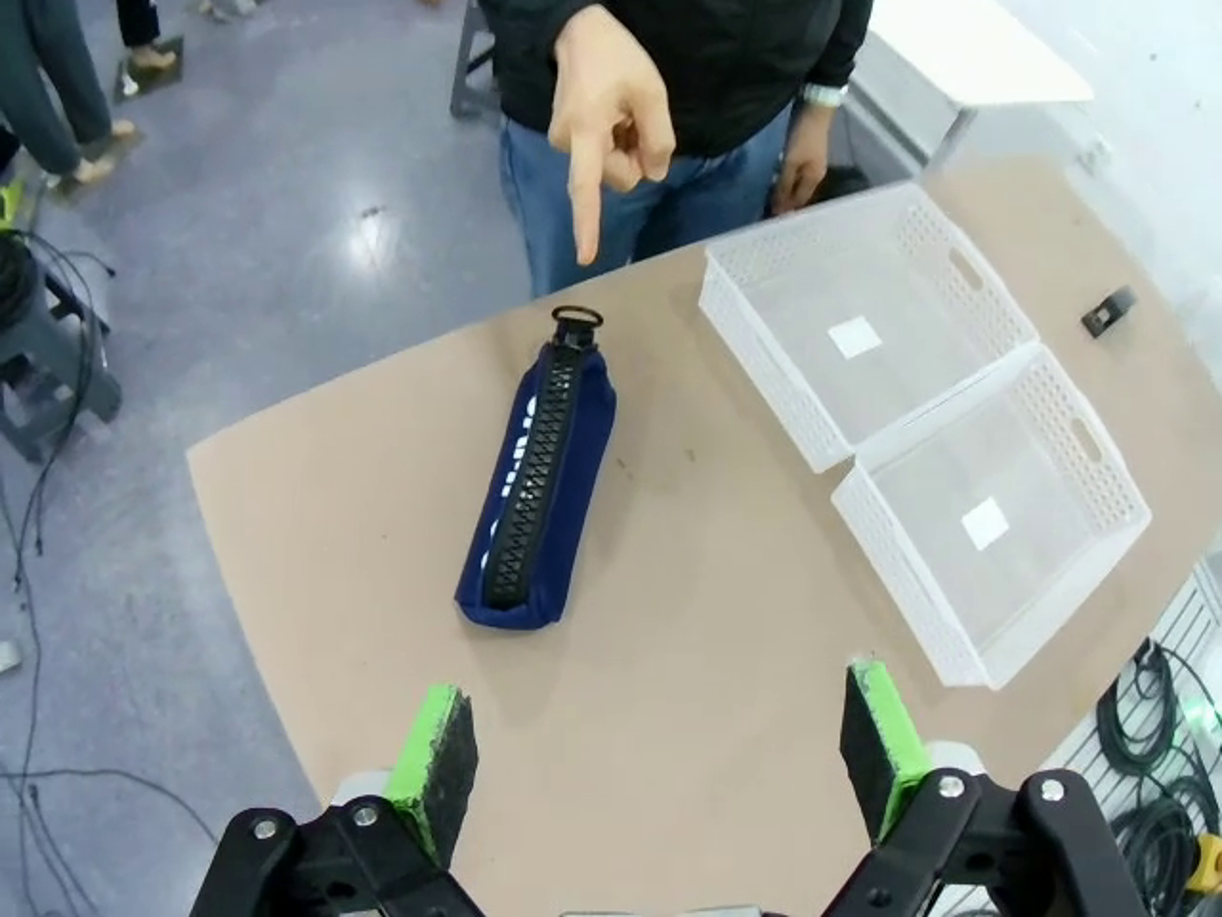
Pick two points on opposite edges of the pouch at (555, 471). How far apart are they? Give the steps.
Real size ≈ 7.6 cm
Opposite edges: (497, 457), (595, 482)
Size in pixels = √((595 − 497)² + (482 − 457)²) = 101 px
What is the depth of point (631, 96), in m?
0.44
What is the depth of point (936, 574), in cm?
54.3
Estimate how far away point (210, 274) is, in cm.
156.8
